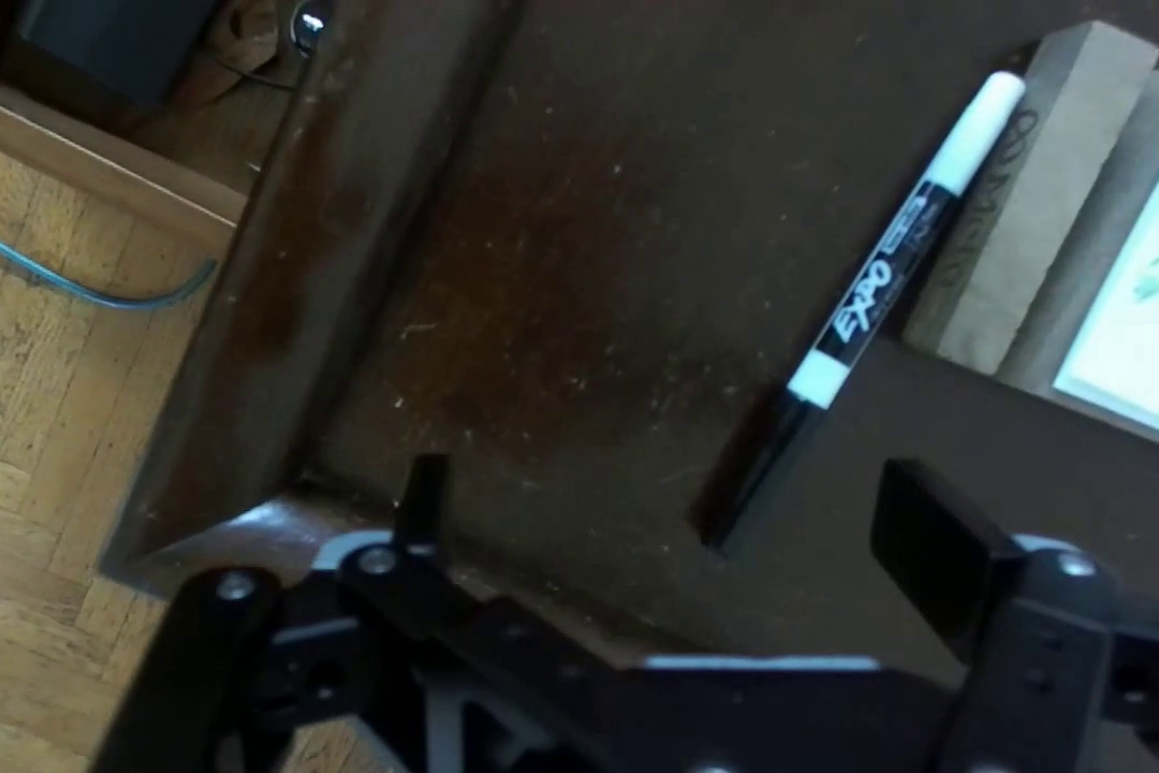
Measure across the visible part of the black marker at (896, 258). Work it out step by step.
Actual size ≈ 13.7 cm
Edge pixels: (709, 544), (1016, 76)
Apparent size = √((1016 − 709)² + (544 − 76)²) = 560 px
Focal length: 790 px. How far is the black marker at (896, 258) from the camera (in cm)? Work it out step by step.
Depth = focal length × actual size ÷ apparent size = 790 × 13.7 ÷ 560 = 19.3 cm
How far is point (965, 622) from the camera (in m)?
0.130
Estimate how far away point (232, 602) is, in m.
0.103
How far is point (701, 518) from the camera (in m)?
0.217
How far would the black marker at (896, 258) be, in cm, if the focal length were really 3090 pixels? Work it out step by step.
Depth = focal length × actual size ÷ apparent size = 3090 × 13.7 ÷ 560 = 75.6 cm
